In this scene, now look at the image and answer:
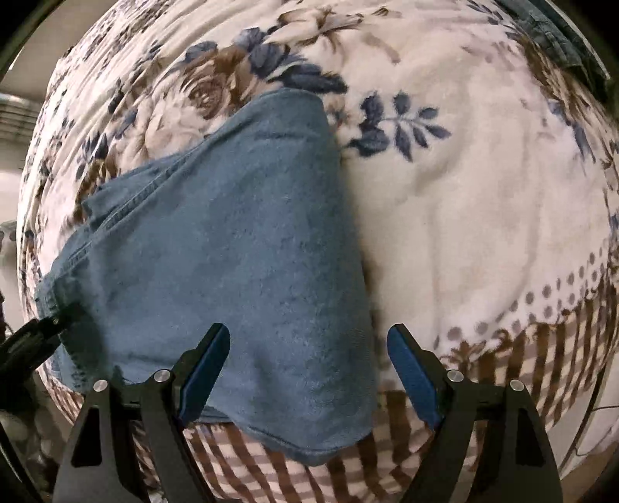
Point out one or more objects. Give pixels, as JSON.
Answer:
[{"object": "jeans", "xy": [232, 252]}, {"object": "blanket", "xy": [464, 194]}]

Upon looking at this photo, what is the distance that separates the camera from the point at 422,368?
7.5 cm

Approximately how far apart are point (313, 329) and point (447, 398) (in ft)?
0.22

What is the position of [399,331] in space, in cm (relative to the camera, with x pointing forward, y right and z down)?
(9.7, 4.1, 3.1)

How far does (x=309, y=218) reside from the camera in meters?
0.11

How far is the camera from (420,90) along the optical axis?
11.0 centimetres

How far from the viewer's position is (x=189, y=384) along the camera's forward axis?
2.69 inches

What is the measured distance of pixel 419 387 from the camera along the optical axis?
0.07 m

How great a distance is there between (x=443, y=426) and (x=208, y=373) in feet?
0.28

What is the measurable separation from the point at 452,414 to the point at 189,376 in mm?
88

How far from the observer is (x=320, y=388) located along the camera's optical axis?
10.8 cm

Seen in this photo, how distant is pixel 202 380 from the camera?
78 mm

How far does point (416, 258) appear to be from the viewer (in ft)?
0.41

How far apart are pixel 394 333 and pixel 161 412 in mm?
97

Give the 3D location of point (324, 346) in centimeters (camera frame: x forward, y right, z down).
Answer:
(10.9, 0.8, 4.0)
